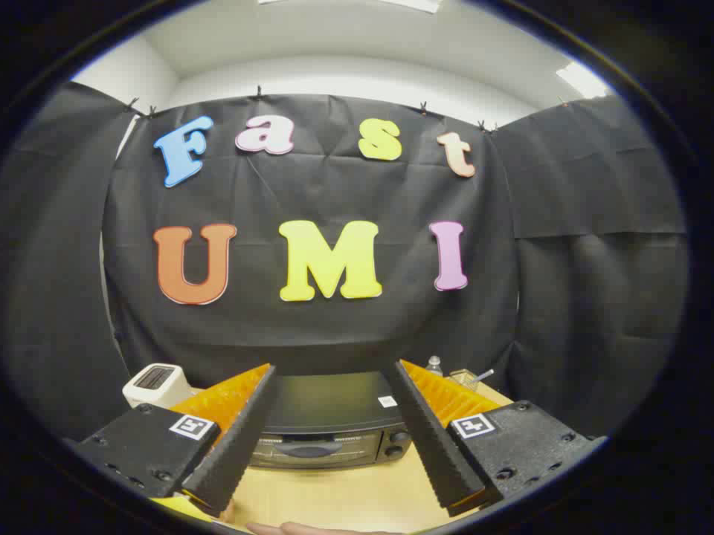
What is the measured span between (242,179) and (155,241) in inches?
16.23

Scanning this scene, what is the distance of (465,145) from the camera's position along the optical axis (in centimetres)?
99.4

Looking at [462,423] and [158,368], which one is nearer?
[462,423]

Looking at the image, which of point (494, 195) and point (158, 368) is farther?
point (494, 195)

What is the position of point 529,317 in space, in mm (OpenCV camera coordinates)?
(824, 263, 888)

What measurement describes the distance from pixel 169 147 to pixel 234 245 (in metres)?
0.625

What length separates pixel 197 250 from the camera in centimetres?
66.4

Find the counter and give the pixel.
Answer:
[337,493]

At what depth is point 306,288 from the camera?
75.7 centimetres

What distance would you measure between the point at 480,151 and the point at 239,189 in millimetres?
1196

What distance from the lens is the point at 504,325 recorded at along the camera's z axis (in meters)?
0.947

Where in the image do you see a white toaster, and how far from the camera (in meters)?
(155, 384), 0.348 meters

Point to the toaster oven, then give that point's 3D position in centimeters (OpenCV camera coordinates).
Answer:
[331, 427], at (-3.6, 31.2, 31.6)

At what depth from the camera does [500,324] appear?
0.941 meters

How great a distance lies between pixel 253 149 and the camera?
0.745 meters

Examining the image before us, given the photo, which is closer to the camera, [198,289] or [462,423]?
[462,423]

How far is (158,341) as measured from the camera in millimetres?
576

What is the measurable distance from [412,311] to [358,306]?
201mm

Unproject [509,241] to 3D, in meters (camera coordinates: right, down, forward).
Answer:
(0.751, -0.150, 0.996)

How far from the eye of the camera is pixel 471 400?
0.281 ft
